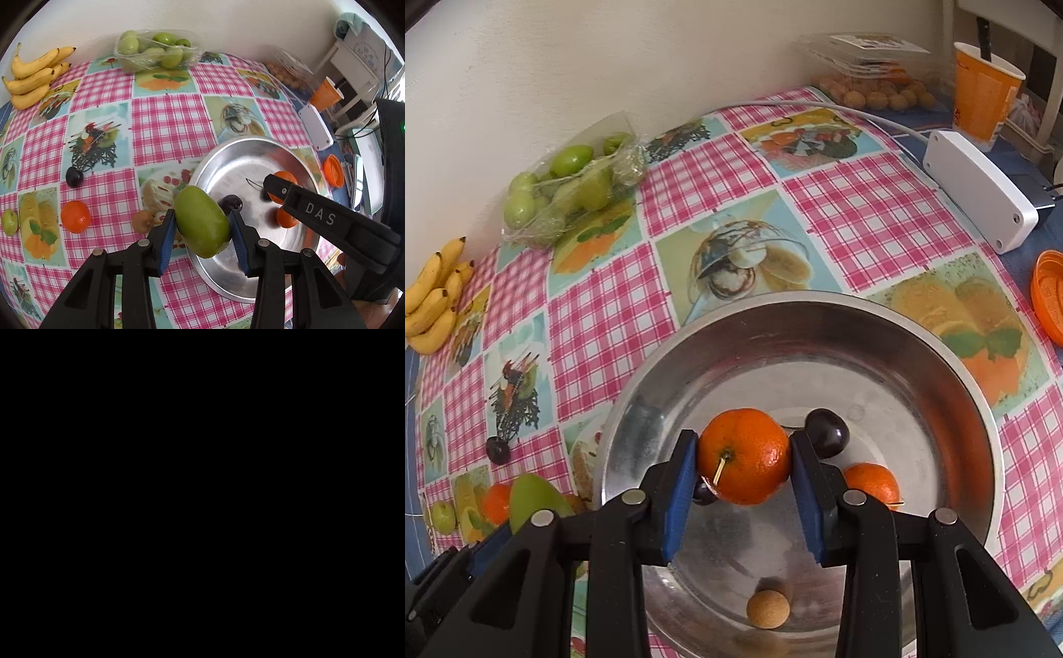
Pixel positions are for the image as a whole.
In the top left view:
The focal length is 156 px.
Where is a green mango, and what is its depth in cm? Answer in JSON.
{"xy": [201, 221], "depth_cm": 9.7}
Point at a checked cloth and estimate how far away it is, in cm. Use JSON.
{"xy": [166, 121], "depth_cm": 22.4}
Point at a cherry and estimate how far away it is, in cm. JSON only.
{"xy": [74, 176], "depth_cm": 14.8}
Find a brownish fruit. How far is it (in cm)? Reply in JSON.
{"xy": [142, 221], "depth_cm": 15.3}
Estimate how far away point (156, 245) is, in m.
0.074
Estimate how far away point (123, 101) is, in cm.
21.8
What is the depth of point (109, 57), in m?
0.255
